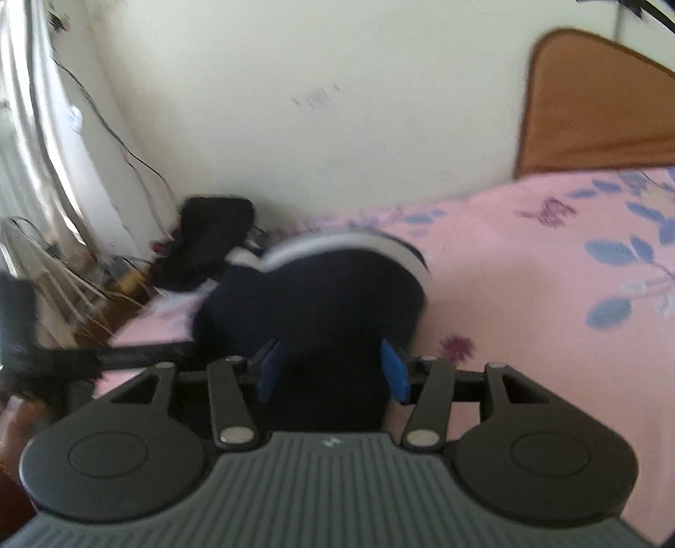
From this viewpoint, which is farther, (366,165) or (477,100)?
(366,165)

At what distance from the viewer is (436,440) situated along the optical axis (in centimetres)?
5.7

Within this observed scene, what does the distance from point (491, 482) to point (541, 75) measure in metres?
0.373

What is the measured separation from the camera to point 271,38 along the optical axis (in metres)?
0.350

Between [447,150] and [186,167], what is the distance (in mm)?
544

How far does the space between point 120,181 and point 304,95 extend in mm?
636

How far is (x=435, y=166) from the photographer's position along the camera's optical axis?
375 mm

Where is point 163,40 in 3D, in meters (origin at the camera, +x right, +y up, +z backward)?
(-0.341, 0.473, -0.419)

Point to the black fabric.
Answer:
(320, 304)

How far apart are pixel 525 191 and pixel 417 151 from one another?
147 mm

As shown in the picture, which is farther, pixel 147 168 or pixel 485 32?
pixel 147 168

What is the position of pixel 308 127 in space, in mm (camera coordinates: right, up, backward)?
(-39, 222, -423)

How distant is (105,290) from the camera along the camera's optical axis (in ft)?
2.372

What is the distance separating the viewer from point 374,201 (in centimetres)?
45.2

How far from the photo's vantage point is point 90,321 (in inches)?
26.10

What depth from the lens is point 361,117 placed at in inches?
14.89

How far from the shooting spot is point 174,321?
446 millimetres

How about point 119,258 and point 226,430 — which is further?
point 119,258
